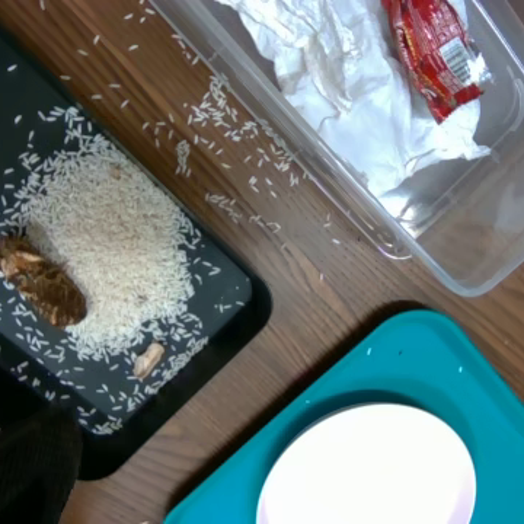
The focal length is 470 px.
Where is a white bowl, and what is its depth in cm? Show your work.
Location: (374, 467)
Edges: (275, 463), (472, 463)
Size in pixels = 472 - 275 = 197 px
Physical size: about 16.7 cm
Distance from the camera = focal length * physical size / size in pixels = 470 * 16.7 / 197 = 39.8 cm
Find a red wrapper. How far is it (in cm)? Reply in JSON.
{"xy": [440, 58], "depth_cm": 31.3}
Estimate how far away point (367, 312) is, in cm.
37.2
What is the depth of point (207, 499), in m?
0.37
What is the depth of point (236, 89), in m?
0.32
